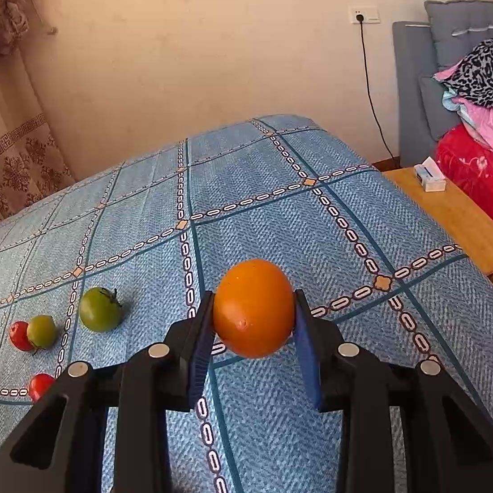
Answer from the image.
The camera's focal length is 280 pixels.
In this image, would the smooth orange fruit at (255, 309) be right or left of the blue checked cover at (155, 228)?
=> right
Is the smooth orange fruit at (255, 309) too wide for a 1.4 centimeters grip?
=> yes
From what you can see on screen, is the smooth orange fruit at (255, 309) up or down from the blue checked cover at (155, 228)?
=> down
